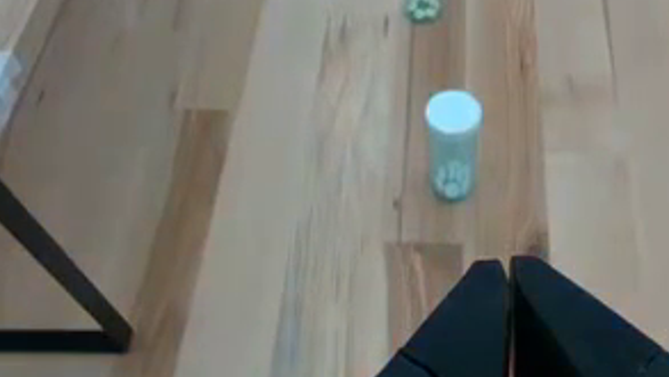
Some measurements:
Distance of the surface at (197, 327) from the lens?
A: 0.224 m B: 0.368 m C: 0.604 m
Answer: B
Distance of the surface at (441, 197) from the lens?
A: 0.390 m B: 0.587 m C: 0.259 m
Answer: A
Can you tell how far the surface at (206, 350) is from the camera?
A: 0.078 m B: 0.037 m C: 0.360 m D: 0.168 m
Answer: C
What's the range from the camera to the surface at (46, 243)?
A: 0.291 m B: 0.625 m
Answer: A
